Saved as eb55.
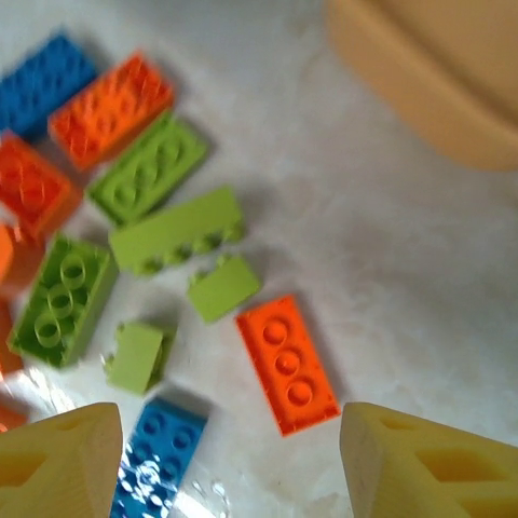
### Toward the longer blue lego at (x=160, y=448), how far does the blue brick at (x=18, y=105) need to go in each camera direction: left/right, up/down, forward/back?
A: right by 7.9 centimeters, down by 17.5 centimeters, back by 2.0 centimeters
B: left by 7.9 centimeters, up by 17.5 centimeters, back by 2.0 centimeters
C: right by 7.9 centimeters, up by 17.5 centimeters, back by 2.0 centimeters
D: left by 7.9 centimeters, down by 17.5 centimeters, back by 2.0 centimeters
A

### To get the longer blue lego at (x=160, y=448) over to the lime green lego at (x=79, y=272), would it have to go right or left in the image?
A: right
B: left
B

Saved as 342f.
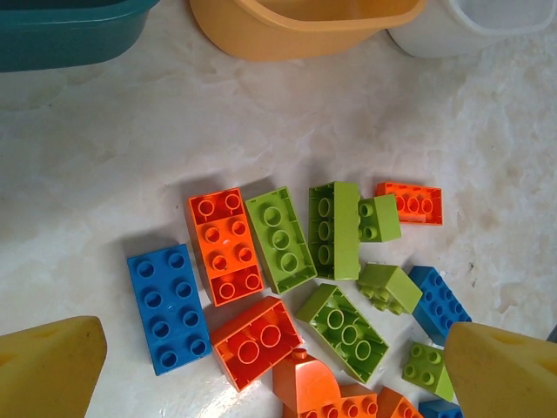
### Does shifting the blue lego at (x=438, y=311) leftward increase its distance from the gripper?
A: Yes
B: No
B

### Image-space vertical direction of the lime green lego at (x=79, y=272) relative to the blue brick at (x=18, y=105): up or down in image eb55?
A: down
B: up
A

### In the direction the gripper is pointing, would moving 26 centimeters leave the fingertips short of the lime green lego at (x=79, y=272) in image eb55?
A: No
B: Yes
A

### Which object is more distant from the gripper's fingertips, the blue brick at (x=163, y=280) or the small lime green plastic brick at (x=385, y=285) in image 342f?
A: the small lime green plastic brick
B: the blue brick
A

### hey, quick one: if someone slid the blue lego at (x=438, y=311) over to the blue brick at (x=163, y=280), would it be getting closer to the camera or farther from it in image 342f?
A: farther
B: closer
B

